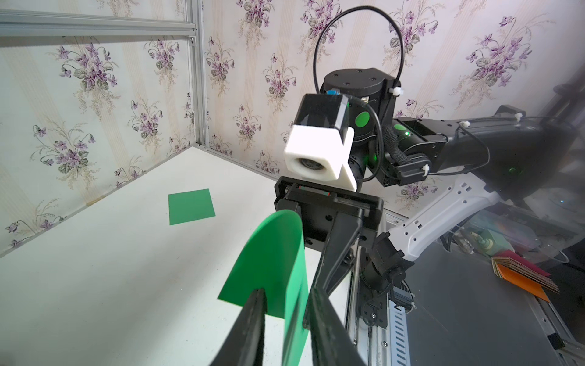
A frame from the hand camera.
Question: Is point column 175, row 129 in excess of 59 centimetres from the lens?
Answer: yes

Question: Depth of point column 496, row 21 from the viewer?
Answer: 18.5 inches or so.

